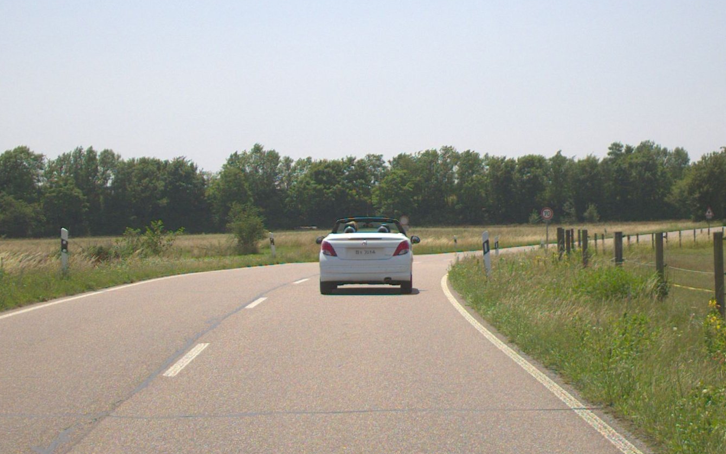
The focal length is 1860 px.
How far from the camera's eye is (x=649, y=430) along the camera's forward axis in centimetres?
1231

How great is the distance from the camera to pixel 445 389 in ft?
49.7

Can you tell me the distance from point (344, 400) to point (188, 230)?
5994 cm

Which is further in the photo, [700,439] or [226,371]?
[226,371]

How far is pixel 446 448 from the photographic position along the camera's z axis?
11579 mm

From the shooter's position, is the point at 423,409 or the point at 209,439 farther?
the point at 423,409

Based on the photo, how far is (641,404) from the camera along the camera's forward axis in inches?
533

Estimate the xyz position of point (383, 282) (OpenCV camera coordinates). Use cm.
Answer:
(36, 99, 3311)

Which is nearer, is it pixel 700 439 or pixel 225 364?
pixel 700 439

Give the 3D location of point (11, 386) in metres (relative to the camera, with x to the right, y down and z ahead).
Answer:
(-2.94, 1.33, 15.61)

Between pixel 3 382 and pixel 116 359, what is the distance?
7.70 feet

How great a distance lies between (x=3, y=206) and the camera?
71023mm

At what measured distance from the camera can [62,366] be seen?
689 inches

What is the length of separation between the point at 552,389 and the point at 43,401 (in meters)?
4.21

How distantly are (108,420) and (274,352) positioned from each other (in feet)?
20.2

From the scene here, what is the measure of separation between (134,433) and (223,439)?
0.65 metres

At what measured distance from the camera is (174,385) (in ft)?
50.8

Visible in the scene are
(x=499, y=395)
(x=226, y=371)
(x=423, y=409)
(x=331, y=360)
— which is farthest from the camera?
(x=331, y=360)

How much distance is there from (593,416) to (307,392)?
271cm

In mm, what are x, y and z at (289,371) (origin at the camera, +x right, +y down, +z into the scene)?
(-661, 1297, 16854)

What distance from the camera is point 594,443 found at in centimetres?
1186

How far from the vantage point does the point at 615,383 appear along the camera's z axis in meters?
14.4

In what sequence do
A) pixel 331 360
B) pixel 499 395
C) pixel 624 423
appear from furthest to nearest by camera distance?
pixel 331 360 > pixel 499 395 > pixel 624 423
